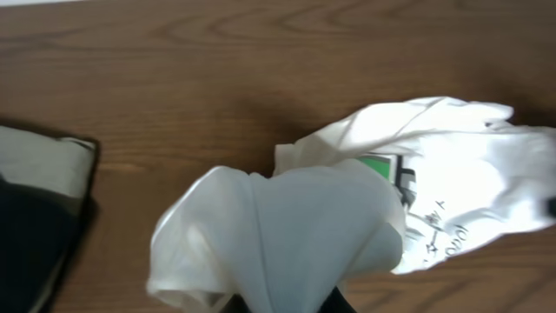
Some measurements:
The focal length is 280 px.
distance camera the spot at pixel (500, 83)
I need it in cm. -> 43.0 centimetres
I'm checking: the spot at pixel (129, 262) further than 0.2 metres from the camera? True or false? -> True
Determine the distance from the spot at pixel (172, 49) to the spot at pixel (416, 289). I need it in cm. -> 47.6 centimetres
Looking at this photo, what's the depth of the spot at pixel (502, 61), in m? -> 0.449 metres
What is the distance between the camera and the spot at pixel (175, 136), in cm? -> 38.6 centimetres
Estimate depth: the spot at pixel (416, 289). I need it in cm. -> 30.8 centimetres
